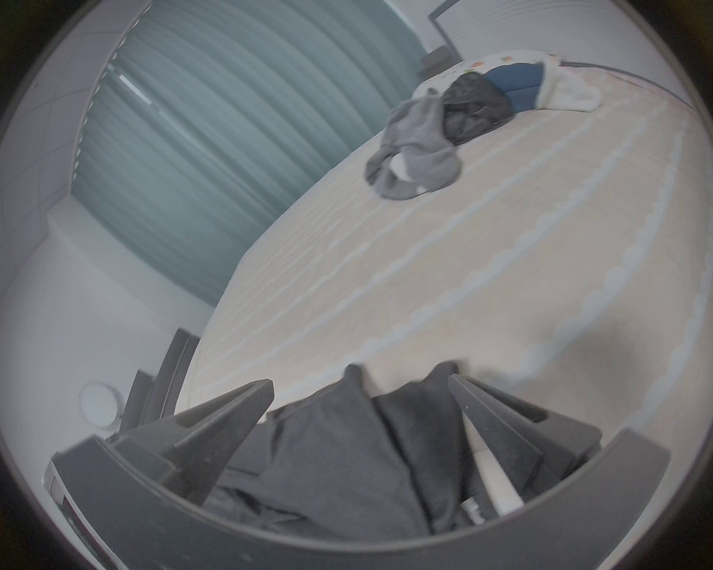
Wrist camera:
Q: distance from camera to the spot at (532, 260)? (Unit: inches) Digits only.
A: 4.7
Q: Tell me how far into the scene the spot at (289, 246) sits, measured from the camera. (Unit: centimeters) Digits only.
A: 56.2
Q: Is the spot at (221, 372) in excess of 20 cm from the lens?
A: Yes.
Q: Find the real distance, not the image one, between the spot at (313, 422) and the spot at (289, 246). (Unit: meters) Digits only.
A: 0.504
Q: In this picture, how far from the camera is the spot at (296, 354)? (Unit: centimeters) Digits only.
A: 24.2
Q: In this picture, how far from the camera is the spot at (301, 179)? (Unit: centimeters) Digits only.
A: 133.1
